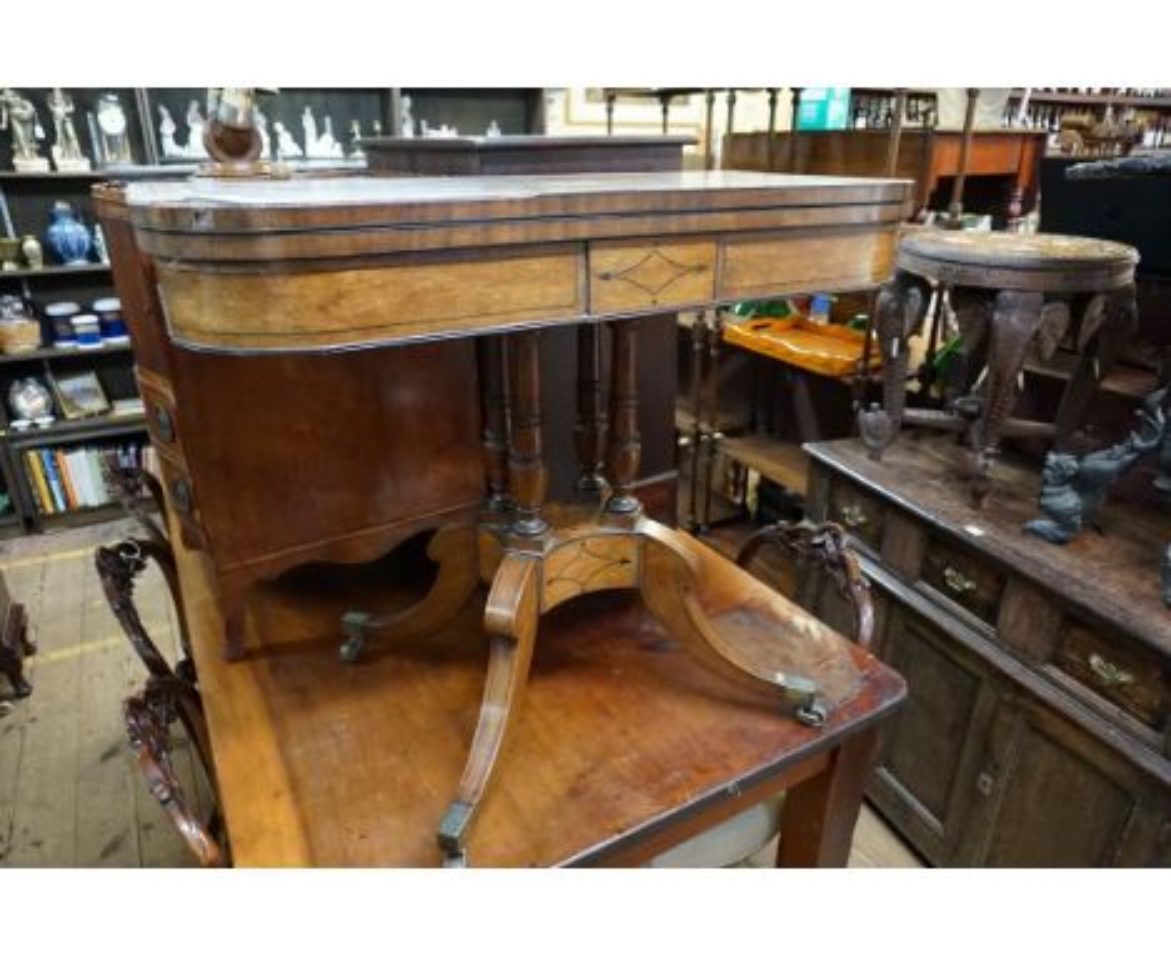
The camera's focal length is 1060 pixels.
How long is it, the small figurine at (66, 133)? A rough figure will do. 0.2 m.
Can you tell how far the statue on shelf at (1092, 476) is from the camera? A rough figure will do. 1.6 m.
